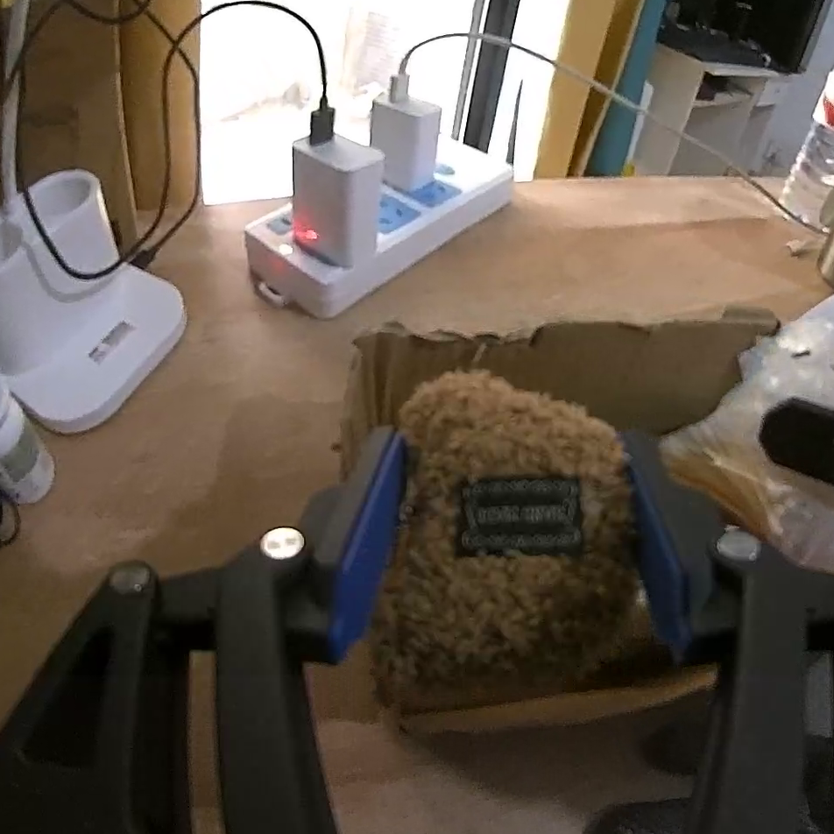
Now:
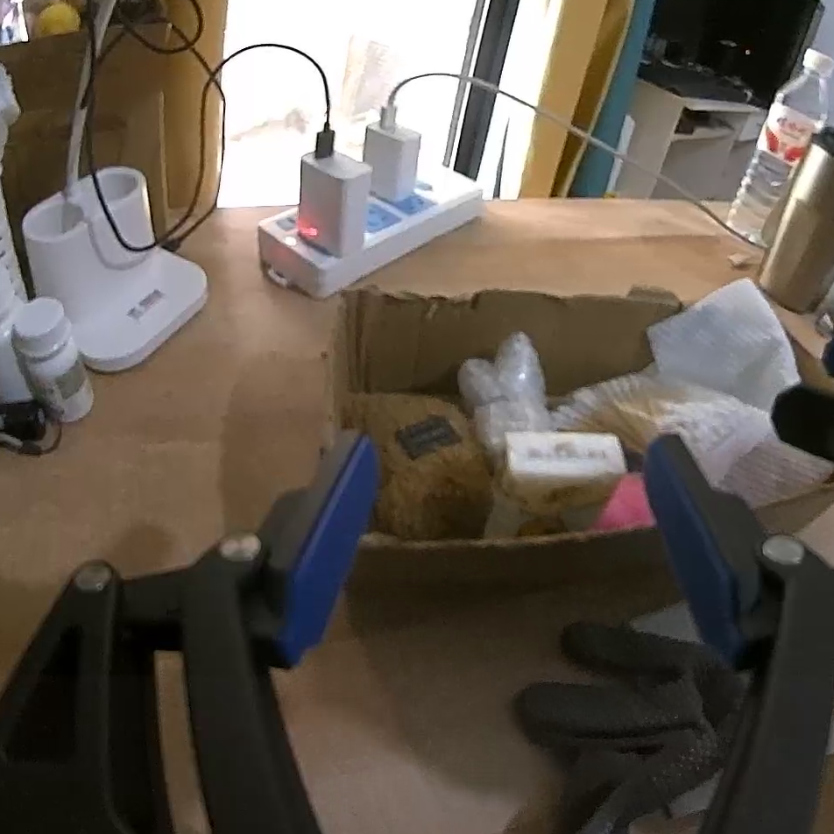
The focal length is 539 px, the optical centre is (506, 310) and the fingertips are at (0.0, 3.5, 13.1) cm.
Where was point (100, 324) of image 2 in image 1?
[56, 373]
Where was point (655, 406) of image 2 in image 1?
[760, 462]
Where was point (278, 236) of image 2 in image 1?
[269, 243]
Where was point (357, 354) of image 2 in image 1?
[379, 410]
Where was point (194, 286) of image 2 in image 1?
[168, 314]
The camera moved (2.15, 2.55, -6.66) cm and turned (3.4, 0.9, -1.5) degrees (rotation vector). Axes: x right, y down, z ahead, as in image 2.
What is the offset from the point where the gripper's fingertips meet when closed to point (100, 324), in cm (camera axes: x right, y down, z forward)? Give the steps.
Match in image 1: (56, 373)
Lens distortion: too large to triangulate
Depth by eye ≈ 24.6 cm
Right of the camera ≈ -23.4 cm
Down from the camera ≈ 0.8 cm
Offset = (right, down, depth) - fingertips = (-23.4, 0.8, 24.6) - (0.0, 3.5, 13.1) = (-23.4, -2.7, 11.5) cm
Would closing now pinch that exact spot? no
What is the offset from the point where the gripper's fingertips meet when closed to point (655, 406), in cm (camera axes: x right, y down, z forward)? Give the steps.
Match in image 1: (760, 462)
Lens distortion: too large to triangulate
Depth by eye ≈ 24.8 cm
Right of the camera ≈ 7.2 cm
Down from the camera ≈ 4.6 cm
Offset = (right, down, depth) - fingertips = (7.2, 4.6, 24.8) - (0.0, 3.5, 13.1) = (7.2, 1.1, 11.7) cm
Would closing now pinch that exact spot? no
